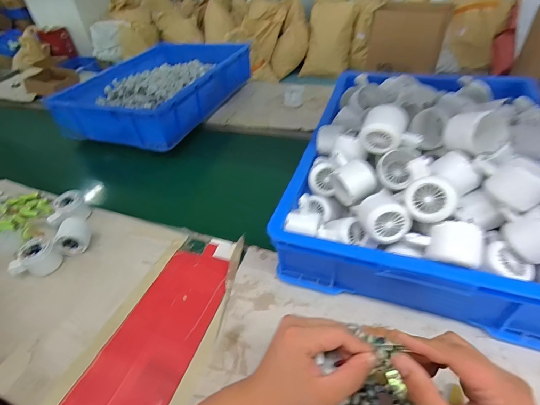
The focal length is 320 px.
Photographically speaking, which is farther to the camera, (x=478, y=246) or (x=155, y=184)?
(x=155, y=184)

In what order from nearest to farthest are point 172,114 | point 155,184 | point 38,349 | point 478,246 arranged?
1. point 478,246
2. point 38,349
3. point 172,114
4. point 155,184

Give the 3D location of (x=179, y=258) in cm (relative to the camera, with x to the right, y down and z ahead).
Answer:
(-16.9, 10.4, 58.1)

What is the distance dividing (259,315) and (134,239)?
0.305 metres

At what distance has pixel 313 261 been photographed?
18.92 inches

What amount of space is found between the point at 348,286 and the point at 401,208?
151 millimetres

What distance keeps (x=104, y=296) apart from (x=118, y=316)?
52 millimetres

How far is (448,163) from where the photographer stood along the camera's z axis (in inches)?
17.32

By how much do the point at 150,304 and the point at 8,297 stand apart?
0.267 metres

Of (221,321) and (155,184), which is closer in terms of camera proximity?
(221,321)

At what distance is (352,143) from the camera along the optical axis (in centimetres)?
51.5

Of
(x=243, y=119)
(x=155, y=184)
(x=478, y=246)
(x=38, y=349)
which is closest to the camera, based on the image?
(x=478, y=246)

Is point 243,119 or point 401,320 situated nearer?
point 401,320

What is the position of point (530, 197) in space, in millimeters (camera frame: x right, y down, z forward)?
(306, -5, 393)

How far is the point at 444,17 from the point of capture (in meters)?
2.254

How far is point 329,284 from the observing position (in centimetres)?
49.8

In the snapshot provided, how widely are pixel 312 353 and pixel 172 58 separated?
1064 millimetres

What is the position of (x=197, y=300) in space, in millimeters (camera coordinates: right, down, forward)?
(-121, 161, 515)

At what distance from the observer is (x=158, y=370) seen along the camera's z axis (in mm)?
435

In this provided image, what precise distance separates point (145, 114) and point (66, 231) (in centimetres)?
34.2

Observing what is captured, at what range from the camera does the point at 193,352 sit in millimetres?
451

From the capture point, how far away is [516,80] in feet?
2.362

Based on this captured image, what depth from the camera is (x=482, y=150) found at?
1.442 feet
